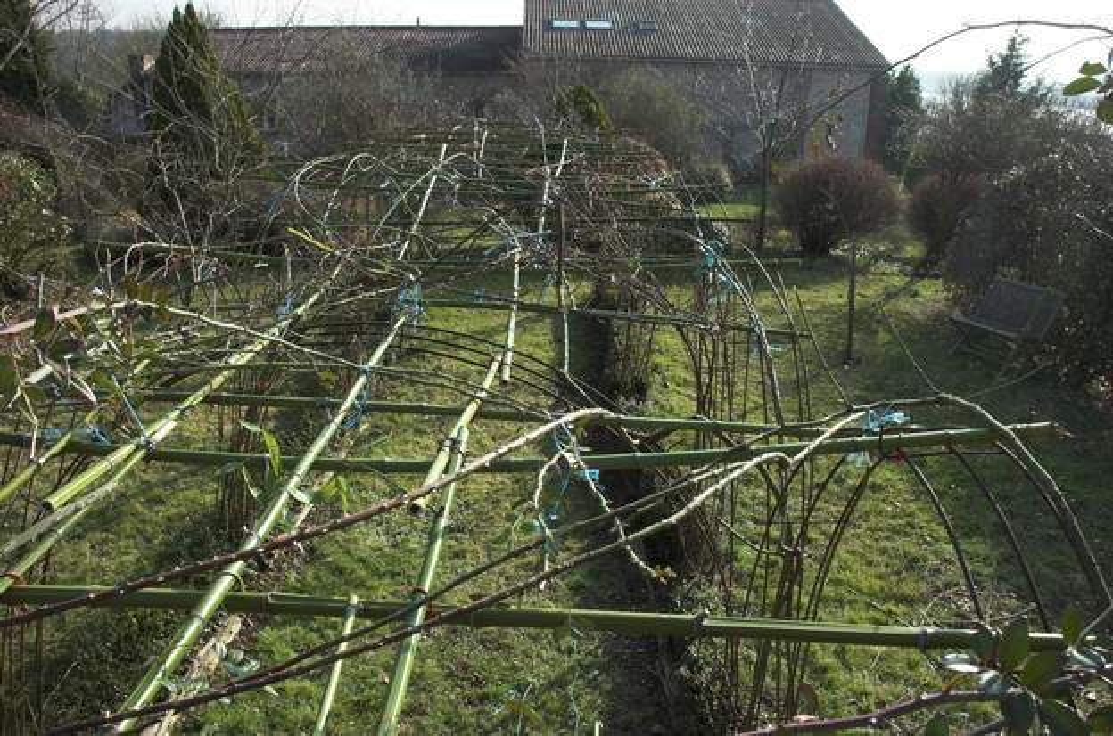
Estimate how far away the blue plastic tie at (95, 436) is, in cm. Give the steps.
Edge pixels: (75, 433), (112, 441)
Actual size ≈ 8.5 cm
Apparent size = √((112 - 75)² + (441 - 433)²) = 38 px
Focal length ≈ 870 px
Depth = focal length · actual size / apparent size = 870 · 8.5 / 38 = 194.6 cm
